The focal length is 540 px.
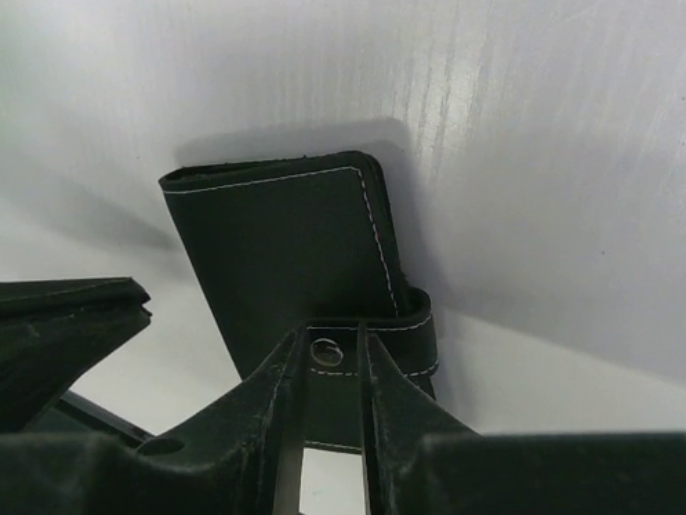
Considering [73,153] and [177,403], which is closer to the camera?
[73,153]

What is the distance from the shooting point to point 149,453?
0.229 feet

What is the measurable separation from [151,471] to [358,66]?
0.113 metres

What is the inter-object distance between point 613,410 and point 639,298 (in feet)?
0.125

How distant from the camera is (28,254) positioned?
0.253 m

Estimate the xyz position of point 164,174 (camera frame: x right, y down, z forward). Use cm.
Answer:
(-6.0, -2.8, 18.4)

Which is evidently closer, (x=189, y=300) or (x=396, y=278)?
(x=396, y=278)

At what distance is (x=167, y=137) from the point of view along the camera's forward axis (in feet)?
0.573

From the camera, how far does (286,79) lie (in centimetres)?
14.4

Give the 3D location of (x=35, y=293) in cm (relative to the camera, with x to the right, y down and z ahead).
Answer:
(-8.7, 1.0, 15.4)

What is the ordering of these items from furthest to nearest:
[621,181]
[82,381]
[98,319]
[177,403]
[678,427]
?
[82,381] > [177,403] > [98,319] > [678,427] > [621,181]

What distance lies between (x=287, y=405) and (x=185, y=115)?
107 mm

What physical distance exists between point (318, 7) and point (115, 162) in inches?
3.95

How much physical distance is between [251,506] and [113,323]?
0.121 metres

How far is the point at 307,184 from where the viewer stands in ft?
0.462

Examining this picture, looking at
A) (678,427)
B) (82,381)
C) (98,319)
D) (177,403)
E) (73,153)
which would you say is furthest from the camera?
(82,381)

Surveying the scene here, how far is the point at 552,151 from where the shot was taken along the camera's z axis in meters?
0.122

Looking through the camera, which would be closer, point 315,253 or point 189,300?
point 315,253

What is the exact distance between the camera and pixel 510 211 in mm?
133

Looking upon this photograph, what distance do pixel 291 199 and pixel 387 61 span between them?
0.139ft

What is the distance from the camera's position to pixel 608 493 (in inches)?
1.22

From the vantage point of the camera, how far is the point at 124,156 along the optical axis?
0.618 feet

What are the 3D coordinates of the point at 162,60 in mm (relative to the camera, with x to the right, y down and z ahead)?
(-53, -58, 160)
